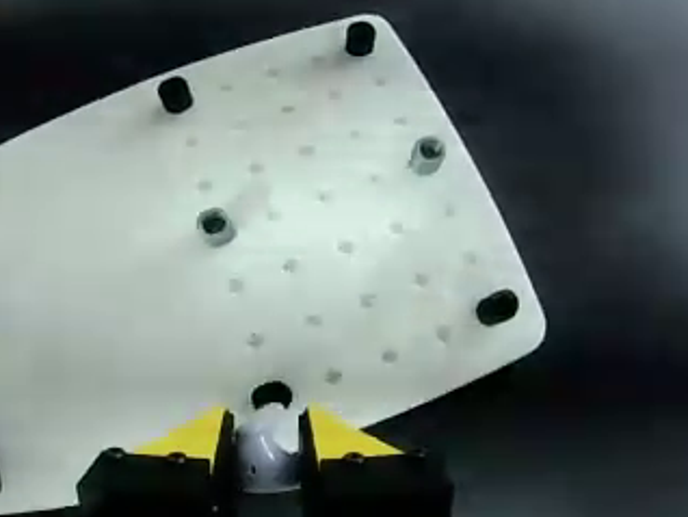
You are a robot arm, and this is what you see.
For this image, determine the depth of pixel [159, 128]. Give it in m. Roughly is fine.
around 0.17 m
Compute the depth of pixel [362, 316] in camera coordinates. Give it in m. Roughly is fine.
around 0.15 m
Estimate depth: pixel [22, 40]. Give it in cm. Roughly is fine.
around 19 cm
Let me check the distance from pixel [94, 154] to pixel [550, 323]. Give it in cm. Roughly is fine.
around 19 cm
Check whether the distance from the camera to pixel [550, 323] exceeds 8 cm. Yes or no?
yes
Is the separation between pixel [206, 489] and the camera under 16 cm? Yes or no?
yes
